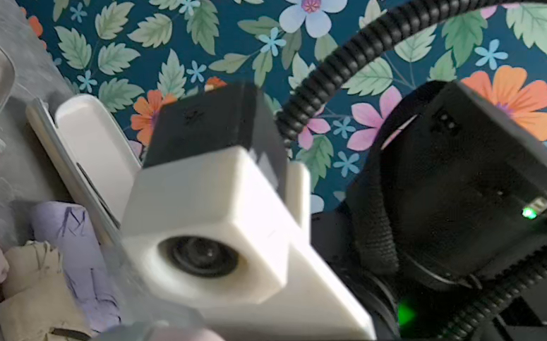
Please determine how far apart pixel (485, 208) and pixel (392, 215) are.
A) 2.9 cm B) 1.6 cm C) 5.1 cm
A) 2.9 cm
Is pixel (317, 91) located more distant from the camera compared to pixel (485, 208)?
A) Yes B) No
B) No
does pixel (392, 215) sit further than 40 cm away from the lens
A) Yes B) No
B) No
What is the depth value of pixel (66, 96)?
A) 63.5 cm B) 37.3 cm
A) 63.5 cm
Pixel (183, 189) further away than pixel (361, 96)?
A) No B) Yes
A) No
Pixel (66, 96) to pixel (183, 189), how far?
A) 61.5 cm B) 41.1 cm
A) 61.5 cm
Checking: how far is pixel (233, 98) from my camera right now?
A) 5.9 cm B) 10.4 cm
B) 10.4 cm
